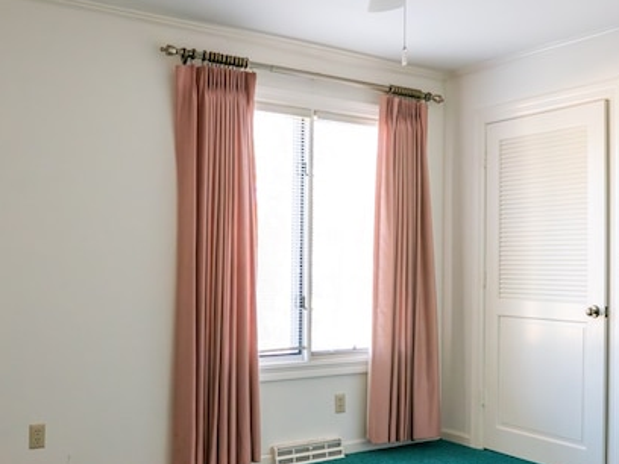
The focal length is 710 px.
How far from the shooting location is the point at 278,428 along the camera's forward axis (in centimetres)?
428

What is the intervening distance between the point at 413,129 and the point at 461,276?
1.06 metres

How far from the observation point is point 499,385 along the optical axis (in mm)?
4537

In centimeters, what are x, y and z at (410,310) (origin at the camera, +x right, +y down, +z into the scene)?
(66, 51, 462)

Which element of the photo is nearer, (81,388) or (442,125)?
(81,388)

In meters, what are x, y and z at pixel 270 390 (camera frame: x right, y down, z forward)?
(-0.23, 0.94, 4.27)

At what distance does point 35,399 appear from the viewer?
3.64 meters

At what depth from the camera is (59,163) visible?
376cm

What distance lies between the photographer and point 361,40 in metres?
4.31

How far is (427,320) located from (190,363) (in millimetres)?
1649

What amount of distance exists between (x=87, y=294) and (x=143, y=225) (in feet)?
1.52

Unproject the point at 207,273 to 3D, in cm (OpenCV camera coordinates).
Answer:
(-55, 23, 394)

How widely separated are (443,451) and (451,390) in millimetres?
474

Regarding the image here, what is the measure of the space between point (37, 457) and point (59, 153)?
1.51 m

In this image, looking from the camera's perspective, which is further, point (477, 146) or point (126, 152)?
point (477, 146)

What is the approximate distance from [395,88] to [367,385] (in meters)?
1.96

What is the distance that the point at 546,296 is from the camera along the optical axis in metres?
4.24

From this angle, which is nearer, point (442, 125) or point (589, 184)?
point (589, 184)

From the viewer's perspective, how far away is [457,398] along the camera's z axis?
483 cm

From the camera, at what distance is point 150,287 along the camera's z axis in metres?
3.95

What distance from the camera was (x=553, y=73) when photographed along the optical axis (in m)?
4.26
